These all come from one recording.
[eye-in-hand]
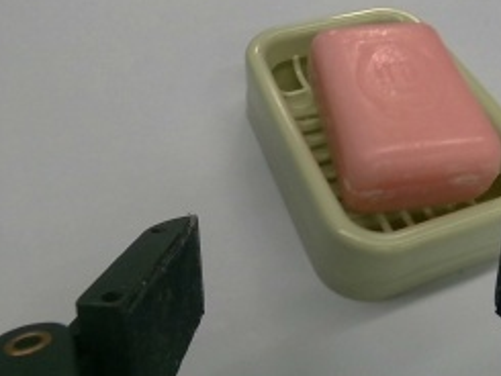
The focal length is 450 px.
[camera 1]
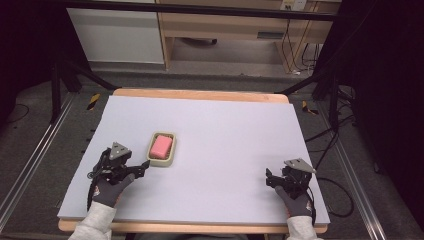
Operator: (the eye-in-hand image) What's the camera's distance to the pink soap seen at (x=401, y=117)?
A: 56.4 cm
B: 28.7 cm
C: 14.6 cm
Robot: C
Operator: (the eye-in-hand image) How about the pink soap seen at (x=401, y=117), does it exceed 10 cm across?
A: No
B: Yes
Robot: A
